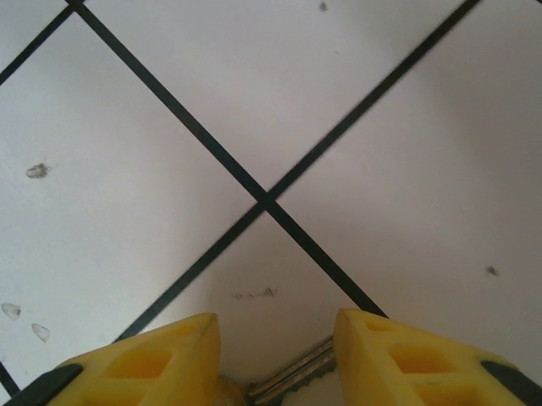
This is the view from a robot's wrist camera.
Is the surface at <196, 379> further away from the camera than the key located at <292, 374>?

no

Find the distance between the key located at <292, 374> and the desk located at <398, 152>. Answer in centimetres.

That's roughly 7.1 cm.

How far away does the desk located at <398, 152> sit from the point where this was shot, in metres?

0.098 m, roughly.

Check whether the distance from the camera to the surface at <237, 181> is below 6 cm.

no

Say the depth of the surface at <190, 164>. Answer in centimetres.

10.6 cm, roughly.

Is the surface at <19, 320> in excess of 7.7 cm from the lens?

yes

